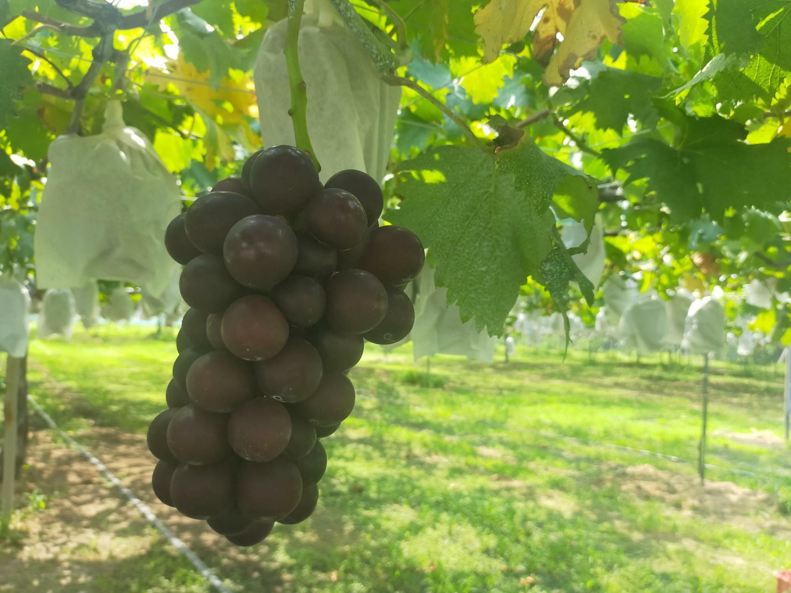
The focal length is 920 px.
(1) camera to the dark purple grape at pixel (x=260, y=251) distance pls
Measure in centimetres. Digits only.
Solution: 35.1
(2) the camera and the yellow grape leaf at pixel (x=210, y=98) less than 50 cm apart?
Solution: No.
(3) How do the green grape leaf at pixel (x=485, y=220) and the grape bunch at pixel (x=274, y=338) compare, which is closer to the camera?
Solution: grape bunch
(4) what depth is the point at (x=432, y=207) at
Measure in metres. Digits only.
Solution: 0.481
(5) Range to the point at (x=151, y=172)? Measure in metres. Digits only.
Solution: 0.625
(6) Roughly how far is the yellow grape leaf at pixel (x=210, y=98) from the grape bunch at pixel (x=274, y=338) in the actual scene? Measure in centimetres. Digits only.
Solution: 55.1
